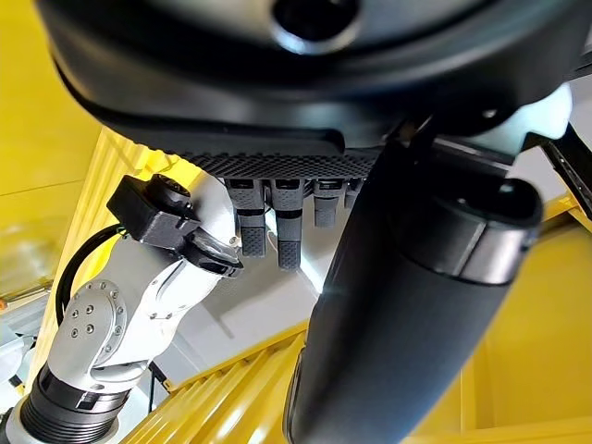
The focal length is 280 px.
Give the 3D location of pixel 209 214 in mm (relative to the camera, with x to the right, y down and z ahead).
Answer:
(-71, -14, 197)

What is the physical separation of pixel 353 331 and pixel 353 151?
0.042 metres

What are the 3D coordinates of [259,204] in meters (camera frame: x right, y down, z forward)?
(-0.027, -0.015, 0.149)

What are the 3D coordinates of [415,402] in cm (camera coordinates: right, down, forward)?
(2.4, 3.9, 6.6)

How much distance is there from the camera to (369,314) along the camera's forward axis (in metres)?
0.059

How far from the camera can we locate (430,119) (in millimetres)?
52

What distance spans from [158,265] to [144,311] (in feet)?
0.111

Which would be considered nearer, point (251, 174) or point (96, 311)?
point (251, 174)

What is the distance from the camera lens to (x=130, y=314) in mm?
192

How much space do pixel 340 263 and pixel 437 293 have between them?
0.022m

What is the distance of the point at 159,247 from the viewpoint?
195 mm

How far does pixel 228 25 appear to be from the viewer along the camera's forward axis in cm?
4.1

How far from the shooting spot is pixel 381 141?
6.2 cm

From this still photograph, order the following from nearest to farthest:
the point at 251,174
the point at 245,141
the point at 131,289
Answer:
the point at 245,141
the point at 251,174
the point at 131,289

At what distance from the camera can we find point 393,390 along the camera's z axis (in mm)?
64

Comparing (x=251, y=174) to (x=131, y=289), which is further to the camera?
(x=131, y=289)

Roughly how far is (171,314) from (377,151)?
0.657 ft

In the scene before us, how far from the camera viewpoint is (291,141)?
0.061 metres

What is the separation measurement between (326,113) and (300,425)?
0.090 metres

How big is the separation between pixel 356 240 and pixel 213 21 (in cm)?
4.5

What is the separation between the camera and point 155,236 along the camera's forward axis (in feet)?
0.592

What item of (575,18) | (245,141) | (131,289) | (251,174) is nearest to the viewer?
(575,18)

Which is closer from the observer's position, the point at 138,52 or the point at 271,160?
the point at 138,52
